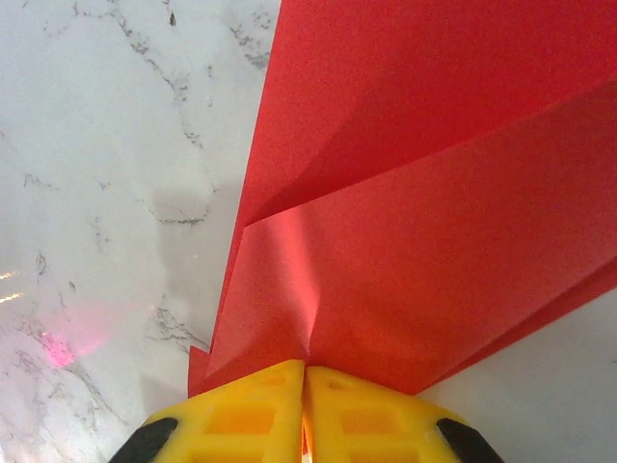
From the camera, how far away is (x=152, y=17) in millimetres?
93

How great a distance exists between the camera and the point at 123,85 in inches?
4.15

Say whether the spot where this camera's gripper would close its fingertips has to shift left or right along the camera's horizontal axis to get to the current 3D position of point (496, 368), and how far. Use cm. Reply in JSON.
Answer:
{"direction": "right", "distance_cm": 3.3}

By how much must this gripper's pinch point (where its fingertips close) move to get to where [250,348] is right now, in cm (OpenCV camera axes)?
(-1.5, -0.7, 0.4)

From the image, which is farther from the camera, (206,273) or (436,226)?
(206,273)

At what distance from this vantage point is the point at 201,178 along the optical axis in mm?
97

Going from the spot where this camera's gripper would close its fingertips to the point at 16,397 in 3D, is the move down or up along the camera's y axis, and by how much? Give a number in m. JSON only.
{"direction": "down", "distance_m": 0.066}

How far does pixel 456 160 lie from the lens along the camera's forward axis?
6.1 cm

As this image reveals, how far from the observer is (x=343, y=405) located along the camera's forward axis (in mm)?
69

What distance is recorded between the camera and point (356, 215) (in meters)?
0.072

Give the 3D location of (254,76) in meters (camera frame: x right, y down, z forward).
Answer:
(-0.012, -0.034, 0.080)

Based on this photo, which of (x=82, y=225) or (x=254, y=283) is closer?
(x=254, y=283)

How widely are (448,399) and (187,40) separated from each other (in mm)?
97

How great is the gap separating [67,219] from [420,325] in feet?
0.442

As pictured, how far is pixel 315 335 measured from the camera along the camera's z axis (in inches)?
3.29

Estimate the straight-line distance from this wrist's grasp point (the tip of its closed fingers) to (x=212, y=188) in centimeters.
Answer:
5.4

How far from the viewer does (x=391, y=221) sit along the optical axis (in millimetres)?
68

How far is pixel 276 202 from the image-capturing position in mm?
82

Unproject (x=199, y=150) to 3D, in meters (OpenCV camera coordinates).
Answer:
(-0.027, -0.021, 0.095)

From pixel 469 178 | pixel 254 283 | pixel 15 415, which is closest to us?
pixel 469 178

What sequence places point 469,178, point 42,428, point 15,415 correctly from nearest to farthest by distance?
point 469,178 < point 42,428 < point 15,415

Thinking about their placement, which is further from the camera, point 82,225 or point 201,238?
point 82,225

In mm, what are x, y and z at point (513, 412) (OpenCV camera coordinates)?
(37, 32, 67)

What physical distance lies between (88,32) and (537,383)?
0.458 feet

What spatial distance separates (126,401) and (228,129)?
0.124 m

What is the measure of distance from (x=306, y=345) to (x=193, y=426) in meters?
0.031

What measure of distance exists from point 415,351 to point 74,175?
126mm
